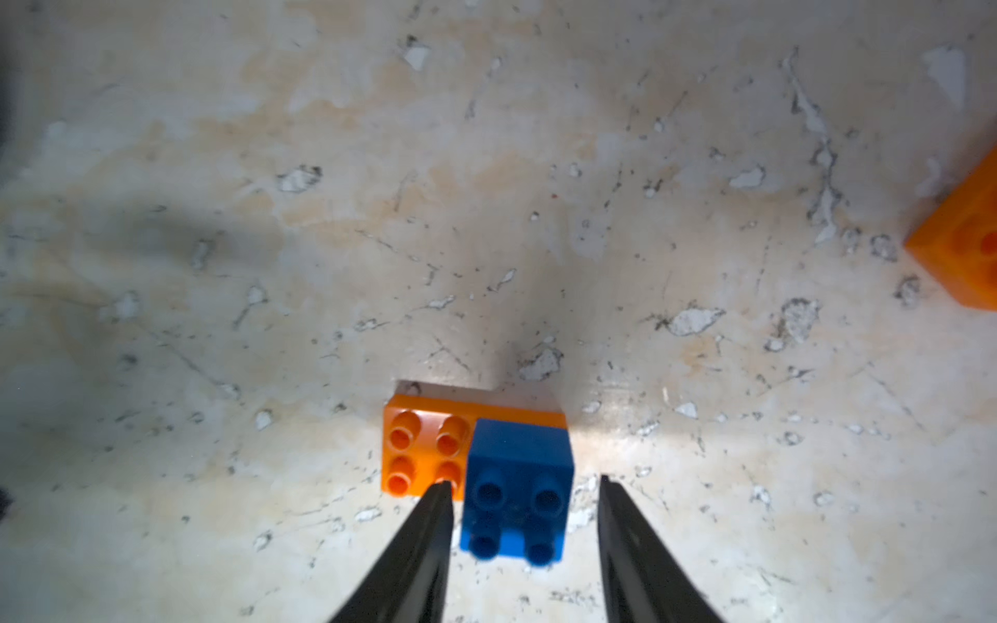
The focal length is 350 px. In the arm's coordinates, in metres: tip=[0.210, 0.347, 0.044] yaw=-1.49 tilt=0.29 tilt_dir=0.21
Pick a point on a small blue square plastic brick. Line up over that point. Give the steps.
Small blue square plastic brick: at (518, 469)
Spot straight below the gripper: (512, 504)
Error right in the picture ≈ 0.002 m
Error up in the picture ≈ 0.011 m
Picture right, in the arm's axes = (cos(yaw), sin(yaw)) = (cos(-1.49), sin(-1.49)) = (0.081, -0.997)
Picture up, in the arm's axes = (-sin(yaw), cos(yaw)) = (0.997, 0.081)
Move = error right * picture right + error up * picture up = 0.002 * (0.081, -0.997) + 0.011 * (0.997, 0.081) = (0.011, -0.001) m
Target = tip + move = (0.210, 0.347) + (0.011, -0.001) = (0.221, 0.346) m
Distance to move = sqrt(0.011^2 + (-0.001)^2) = 0.011 m
Already lined up (within 0.02 m)? 0.011 < 0.02, so yes
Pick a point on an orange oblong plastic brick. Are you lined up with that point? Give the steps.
Orange oblong plastic brick: at (420, 448)
Spot straight below the gripper: (512, 504)
Error right in the picture ≈ -0.031 m
Error up in the picture ≈ 0.003 m
Picture right, in the arm's axes = (cos(yaw), sin(yaw)) = (cos(-1.49), sin(-1.49)) = (0.081, -0.997)
Picture up, in the arm's axes = (-sin(yaw), cos(yaw)) = (0.997, 0.081)
Move = error right * picture right + error up * picture up = -0.031 * (0.081, -0.997) + 0.003 * (0.997, 0.081) = (0.000, 0.031) m
Target = tip + move = (0.210, 0.347) + (0.000, 0.031) = (0.210, 0.378) m
Distance to move = sqrt(0.000^2 + 0.031^2) = 0.031 m
Lined up (within 0.02 m)? 0.031 >= 0.02, so no
